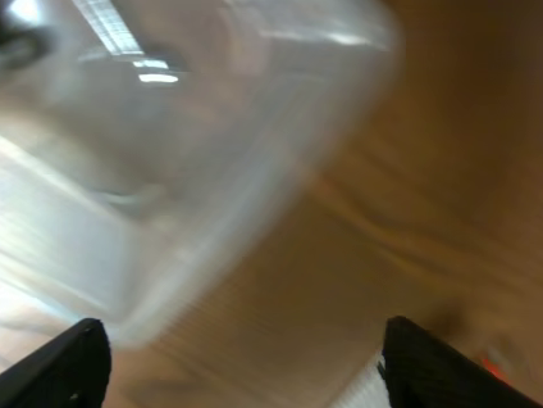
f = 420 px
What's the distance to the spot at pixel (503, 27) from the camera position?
about 28.0 cm
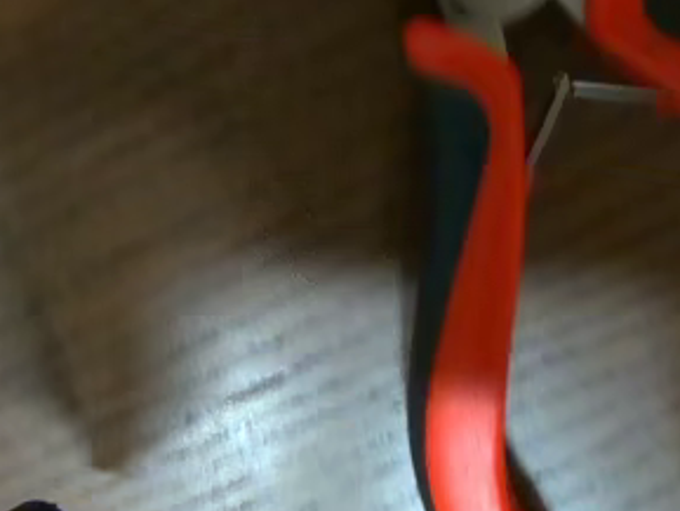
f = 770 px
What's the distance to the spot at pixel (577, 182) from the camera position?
about 9.0 cm
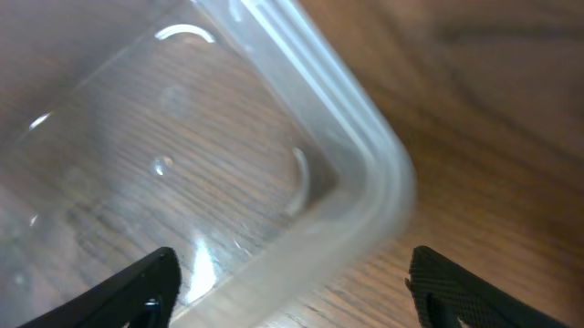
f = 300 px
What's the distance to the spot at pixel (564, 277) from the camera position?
about 15.1 cm
